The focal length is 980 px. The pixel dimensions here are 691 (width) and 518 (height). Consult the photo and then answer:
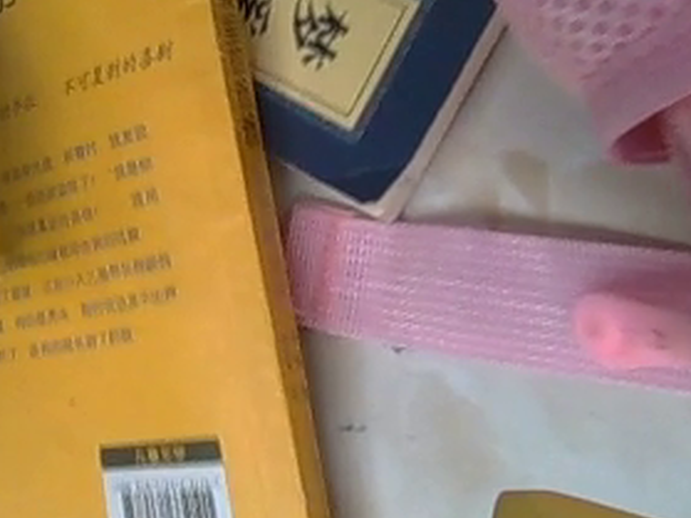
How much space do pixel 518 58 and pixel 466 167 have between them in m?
0.025

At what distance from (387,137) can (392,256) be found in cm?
2.6

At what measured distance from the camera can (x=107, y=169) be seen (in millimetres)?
215

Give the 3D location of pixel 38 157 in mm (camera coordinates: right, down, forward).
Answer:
(-73, -24, 225)

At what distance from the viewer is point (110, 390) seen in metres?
0.217

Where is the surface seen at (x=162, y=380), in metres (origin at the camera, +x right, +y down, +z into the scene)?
(-0.040, 0.026, 0.211)

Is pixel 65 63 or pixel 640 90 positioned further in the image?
pixel 65 63

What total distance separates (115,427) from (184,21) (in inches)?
3.59

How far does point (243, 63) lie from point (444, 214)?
5.3cm

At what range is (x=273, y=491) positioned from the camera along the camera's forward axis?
201mm

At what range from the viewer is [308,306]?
0.216 meters

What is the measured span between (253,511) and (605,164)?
0.322ft

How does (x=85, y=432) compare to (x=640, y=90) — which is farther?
(x=85, y=432)

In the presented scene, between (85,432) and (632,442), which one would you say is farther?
(85,432)

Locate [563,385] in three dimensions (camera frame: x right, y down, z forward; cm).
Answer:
(4.1, 2.4, 19.9)

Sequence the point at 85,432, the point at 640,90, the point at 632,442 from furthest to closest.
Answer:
the point at 85,432, the point at 632,442, the point at 640,90

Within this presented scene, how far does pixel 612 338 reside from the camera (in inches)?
7.26

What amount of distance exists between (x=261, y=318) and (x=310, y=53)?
0.189 feet

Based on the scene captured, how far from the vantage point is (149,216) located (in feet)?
0.693

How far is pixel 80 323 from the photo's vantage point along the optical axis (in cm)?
22.1

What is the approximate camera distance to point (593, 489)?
0.644 ft

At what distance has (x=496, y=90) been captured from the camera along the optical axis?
20.5 centimetres

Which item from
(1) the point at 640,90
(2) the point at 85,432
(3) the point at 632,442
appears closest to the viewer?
(1) the point at 640,90
